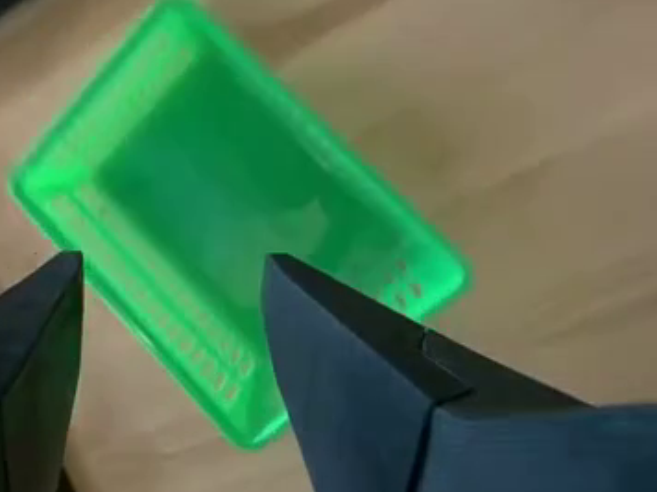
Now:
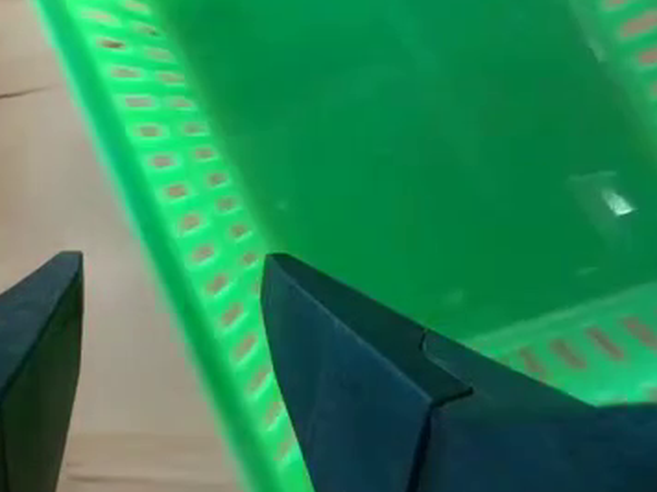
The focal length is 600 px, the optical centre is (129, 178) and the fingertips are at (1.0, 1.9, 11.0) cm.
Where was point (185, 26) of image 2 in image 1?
[121, 197]
